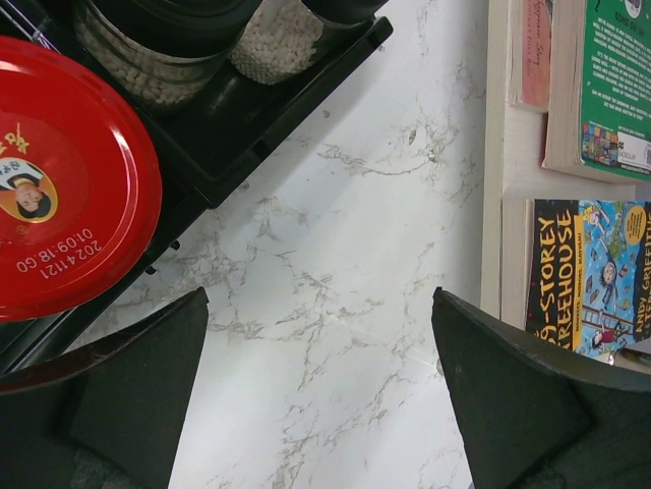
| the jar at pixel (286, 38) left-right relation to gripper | left |
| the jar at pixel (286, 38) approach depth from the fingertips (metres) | 0.13 |
